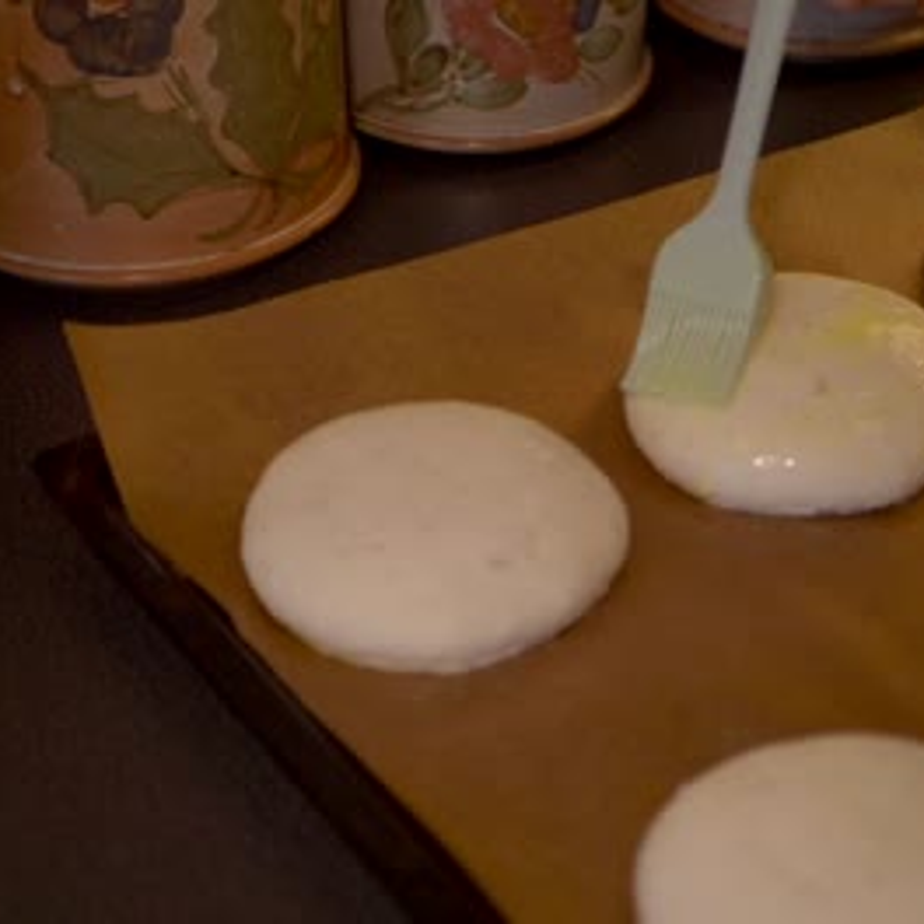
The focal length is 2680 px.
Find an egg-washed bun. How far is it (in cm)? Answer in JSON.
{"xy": [432, 537], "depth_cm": 71.3}
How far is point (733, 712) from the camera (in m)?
0.69
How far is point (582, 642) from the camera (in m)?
0.71
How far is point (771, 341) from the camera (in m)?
0.78
